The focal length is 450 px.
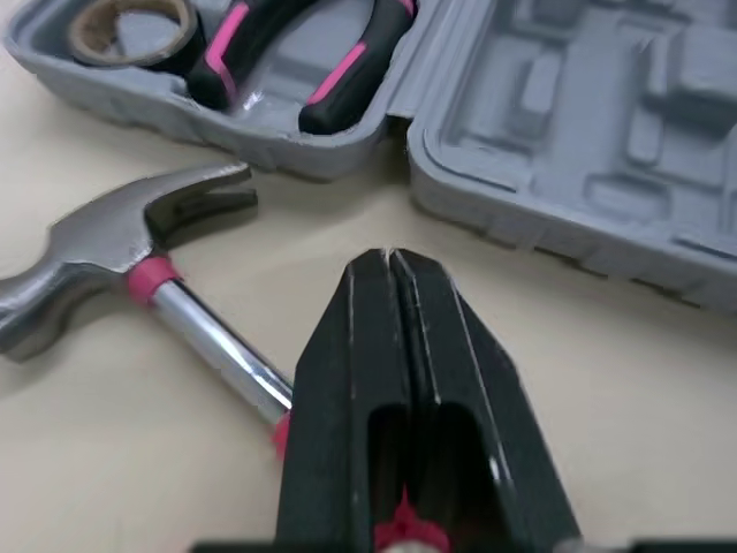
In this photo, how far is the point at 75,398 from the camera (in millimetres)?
104

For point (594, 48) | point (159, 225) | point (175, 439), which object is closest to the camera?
point (175, 439)

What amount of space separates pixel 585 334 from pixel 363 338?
66 mm

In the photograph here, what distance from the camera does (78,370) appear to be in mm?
107

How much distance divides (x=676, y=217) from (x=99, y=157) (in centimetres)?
16.4

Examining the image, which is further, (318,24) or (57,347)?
(318,24)

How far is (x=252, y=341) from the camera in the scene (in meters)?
0.108

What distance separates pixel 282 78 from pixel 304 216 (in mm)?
50

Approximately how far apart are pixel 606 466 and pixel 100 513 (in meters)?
0.106

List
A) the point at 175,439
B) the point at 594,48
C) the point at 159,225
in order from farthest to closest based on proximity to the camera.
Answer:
1. the point at 594,48
2. the point at 159,225
3. the point at 175,439

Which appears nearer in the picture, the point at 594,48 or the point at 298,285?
the point at 298,285

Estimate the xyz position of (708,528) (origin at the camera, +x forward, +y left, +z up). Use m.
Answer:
(0.087, -0.067, -0.050)

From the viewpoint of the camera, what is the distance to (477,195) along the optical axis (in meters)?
0.111

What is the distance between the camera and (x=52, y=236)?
111 millimetres

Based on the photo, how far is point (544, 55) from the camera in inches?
5.62

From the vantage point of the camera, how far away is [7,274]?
120 millimetres

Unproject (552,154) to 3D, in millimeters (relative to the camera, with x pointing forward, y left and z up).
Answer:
(122, -50, 33)

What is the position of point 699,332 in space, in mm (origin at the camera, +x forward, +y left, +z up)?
(103, -77, -13)

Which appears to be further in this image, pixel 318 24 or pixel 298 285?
pixel 318 24

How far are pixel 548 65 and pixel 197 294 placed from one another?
4.96 inches

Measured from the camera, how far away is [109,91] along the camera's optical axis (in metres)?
0.132

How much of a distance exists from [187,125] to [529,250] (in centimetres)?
10.3

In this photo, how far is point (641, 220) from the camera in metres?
0.113
